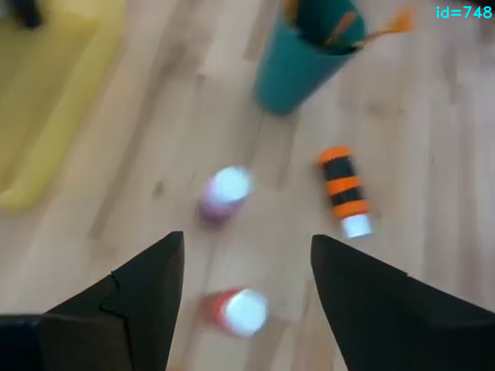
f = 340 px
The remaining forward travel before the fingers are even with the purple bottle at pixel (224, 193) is 0.133 meters.
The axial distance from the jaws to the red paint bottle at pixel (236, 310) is 0.084 meters.
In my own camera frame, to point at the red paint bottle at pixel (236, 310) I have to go down.
